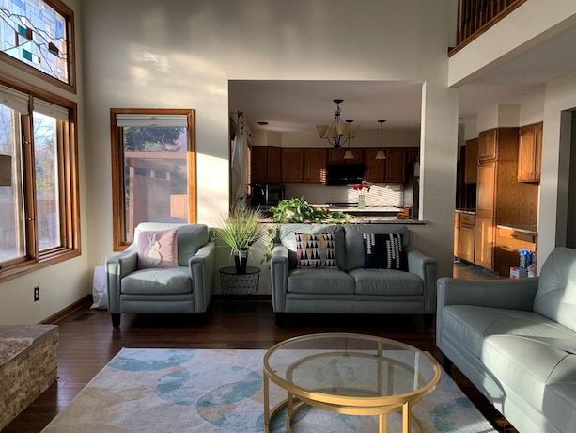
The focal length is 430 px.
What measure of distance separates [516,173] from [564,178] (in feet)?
4.93

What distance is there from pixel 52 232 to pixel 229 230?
171 centimetres

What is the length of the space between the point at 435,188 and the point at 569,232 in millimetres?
1595

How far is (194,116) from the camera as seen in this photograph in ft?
14.7

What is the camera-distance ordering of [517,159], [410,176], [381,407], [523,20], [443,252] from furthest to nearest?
[410,176]
[517,159]
[443,252]
[523,20]
[381,407]

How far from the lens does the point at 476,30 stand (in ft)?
12.9

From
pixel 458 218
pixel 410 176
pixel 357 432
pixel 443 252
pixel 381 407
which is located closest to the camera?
pixel 381 407

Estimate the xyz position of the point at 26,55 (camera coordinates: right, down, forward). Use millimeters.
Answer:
(-2175, -1341, 3571)

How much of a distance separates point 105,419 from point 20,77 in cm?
274

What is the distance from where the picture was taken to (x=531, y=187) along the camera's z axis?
606cm

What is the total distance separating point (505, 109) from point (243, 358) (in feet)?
16.9

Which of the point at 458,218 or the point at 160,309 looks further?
the point at 458,218

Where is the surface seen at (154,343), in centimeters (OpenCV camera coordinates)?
(-106, 100, 340)

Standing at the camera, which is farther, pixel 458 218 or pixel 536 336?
pixel 458 218

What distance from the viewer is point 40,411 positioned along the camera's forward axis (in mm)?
2371

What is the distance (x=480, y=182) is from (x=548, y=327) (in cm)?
450

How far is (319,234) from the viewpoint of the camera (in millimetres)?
4173

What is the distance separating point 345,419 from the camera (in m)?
2.26

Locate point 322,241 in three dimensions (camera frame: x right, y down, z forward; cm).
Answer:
(33, 24, 414)

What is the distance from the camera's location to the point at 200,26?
443 cm

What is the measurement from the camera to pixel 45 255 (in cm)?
387

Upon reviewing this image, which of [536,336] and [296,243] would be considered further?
[296,243]

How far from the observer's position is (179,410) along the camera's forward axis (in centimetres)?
233
